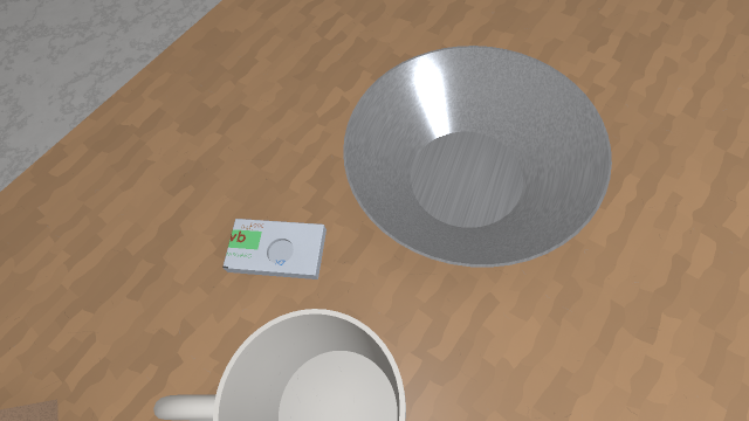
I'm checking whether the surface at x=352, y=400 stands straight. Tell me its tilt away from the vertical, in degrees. 90 degrees
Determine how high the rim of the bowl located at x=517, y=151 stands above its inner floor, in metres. 0.042 meters
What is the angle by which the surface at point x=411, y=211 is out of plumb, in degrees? 46 degrees
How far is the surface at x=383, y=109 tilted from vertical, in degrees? 43 degrees
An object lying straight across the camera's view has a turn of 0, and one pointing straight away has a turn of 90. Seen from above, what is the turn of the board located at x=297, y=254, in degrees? 6 degrees
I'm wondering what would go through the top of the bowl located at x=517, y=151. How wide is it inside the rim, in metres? 0.157 meters
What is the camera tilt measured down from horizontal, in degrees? 64 degrees
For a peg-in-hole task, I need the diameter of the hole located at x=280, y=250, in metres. 0.018 meters
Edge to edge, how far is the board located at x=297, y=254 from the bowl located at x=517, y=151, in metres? 0.041 meters
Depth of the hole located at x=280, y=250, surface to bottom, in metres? 0.003 meters
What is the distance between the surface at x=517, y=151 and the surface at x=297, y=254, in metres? 0.168 meters
